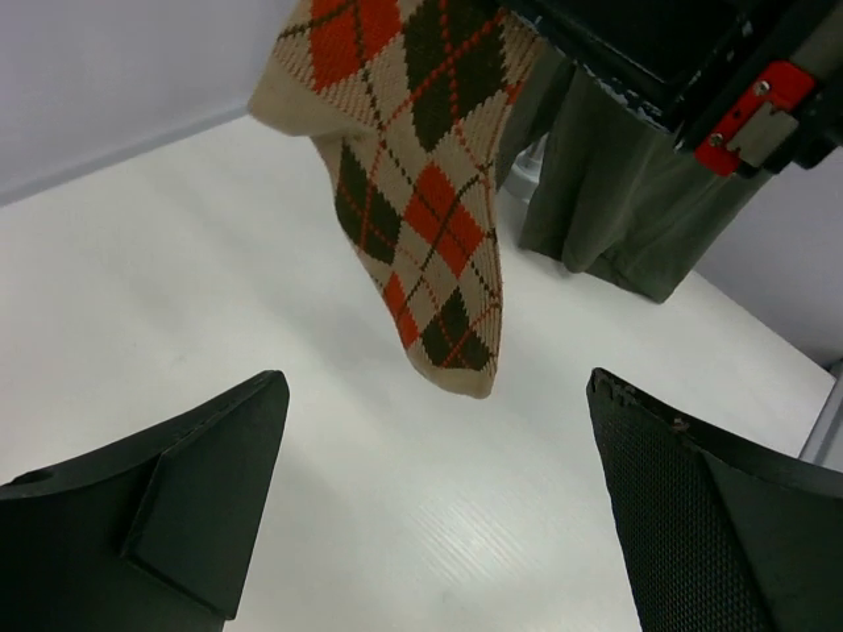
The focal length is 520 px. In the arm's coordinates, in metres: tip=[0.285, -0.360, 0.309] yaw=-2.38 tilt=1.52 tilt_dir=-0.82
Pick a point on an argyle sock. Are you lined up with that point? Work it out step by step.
Argyle sock: at (402, 88)
Where the gripper would land, going straight down: (359, 574)
Gap right in the picture ≈ -0.018 m (measured parallel to the ground, though from here the point appears right of the landing spot)
Gap up in the picture ≈ 0.081 m
Picture right, in the arm's axes = (cos(yaw), sin(yaw)) = (cos(-2.38), sin(-2.38)) = (-0.724, -0.690)
Picture up, in the arm's axes = (-sin(yaw), cos(yaw)) = (0.690, -0.724)
Move = gap right · picture right + gap up · picture up = -0.018 · (-0.724, -0.690) + 0.081 · (0.690, -0.724) = (0.069, -0.046) m
Goal = tip + move = (0.285, -0.360) + (0.069, -0.046) = (0.354, -0.406) m
Length of the move = √(0.069² + (-0.046)²) = 0.083 m
Lined up (within 0.02 m)? 0.083 ≥ 0.02, so no
